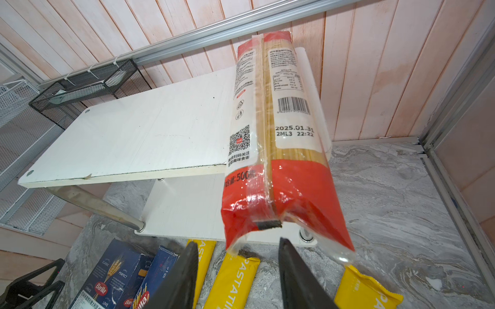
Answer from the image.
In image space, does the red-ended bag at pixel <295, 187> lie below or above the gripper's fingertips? above
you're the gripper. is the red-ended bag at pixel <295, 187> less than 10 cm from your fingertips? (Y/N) Y
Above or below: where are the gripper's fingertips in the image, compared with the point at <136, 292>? above
